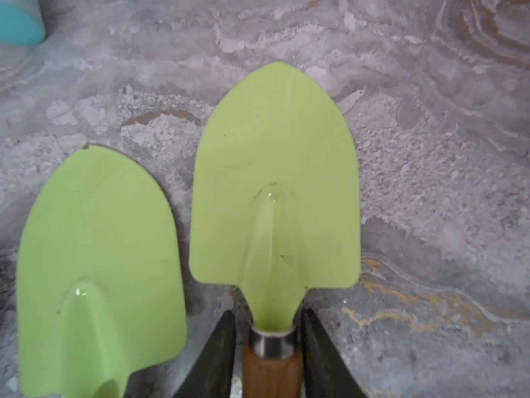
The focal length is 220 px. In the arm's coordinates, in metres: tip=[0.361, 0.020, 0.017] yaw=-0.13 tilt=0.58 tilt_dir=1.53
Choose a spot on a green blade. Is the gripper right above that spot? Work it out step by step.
Green blade: at (101, 296)
Spot straight below the gripper: (272, 323)
Gap right in the picture ≈ -0.071 m
Gap up in the picture ≈ 0.011 m
Picture right, in the arm's axes = (cos(yaw), sin(yaw)) = (cos(-0.13), sin(-0.13)) = (0.992, -0.130)
Picture up, in the arm's axes = (-sin(yaw), cos(yaw)) = (0.130, 0.992)
Move = gap right × picture right + gap up × picture up = -0.071 × (0.992, -0.130) + 0.011 × (0.130, 0.992) = (-0.069, 0.020) m
New position = tip + move = (0.361, 0.020) + (-0.069, 0.020) = (0.292, 0.040) m
Distance to move = √((-0.069)² + 0.020²) = 0.072 m
Lined up (within 0.02 m)? 0.072 ≥ 0.02, so no
